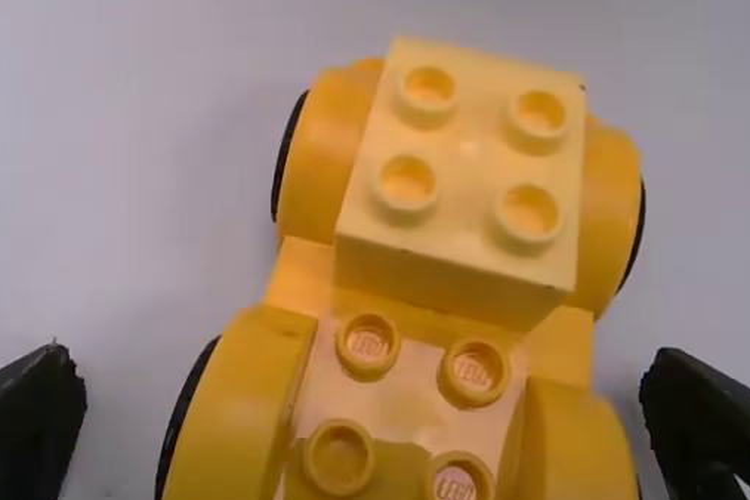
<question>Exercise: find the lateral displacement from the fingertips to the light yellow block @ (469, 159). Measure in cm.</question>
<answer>right: 1.5</answer>
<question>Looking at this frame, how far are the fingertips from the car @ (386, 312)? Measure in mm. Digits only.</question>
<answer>16</answer>
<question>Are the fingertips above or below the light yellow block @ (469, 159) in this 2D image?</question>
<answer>below</answer>
